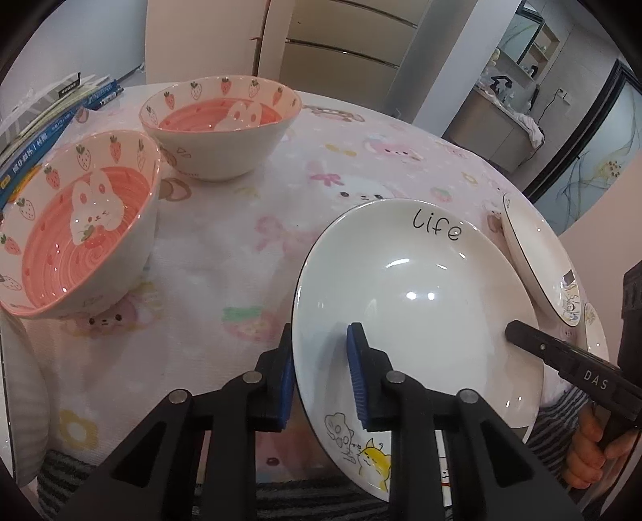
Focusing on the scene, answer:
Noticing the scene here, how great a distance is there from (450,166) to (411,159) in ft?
0.28

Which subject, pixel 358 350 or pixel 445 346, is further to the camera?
pixel 445 346

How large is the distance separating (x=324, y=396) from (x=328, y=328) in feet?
0.12

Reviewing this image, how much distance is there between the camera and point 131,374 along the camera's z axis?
0.319 feet

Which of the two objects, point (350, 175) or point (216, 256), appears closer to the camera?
point (216, 256)

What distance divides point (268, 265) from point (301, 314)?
2.09 inches

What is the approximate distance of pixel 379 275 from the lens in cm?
16.6

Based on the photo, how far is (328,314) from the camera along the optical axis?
0.13 metres

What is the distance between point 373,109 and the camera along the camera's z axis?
3.374ft

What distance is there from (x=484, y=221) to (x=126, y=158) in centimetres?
37.3

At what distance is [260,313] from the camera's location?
0.14 metres

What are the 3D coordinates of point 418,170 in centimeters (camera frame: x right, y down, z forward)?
(12.2, -12.0, 27.3)

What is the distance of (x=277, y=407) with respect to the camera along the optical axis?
2.67 inches

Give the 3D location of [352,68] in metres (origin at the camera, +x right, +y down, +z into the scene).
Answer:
(0.142, -0.879, 0.824)

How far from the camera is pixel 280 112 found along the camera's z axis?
18.1 centimetres

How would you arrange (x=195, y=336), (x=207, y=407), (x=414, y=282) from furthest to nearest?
(x=414, y=282) > (x=195, y=336) > (x=207, y=407)

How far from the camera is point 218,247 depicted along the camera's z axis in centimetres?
15.2

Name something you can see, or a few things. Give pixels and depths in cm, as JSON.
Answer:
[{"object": "pink table", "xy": [241, 248], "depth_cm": 15.6}]
